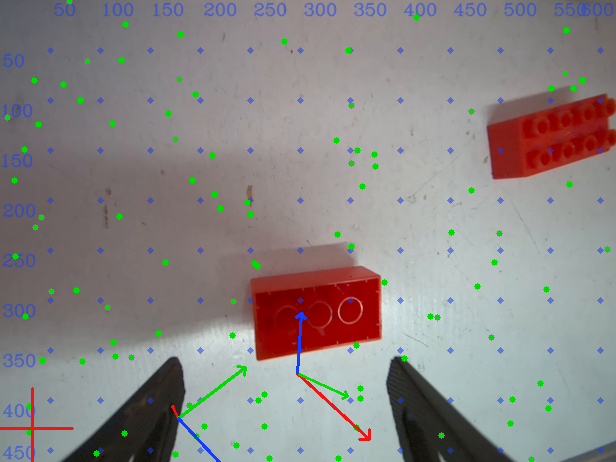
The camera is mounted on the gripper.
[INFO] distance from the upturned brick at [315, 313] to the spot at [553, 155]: 16 cm
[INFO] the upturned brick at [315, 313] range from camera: 13 cm
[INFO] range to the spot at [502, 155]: 16 cm
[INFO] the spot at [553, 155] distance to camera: 16 cm
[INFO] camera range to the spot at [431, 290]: 17 cm
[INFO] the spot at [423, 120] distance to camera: 15 cm
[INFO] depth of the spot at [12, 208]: 10 cm
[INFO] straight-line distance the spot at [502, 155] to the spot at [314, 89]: 12 cm
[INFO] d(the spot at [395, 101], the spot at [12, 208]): 20 cm
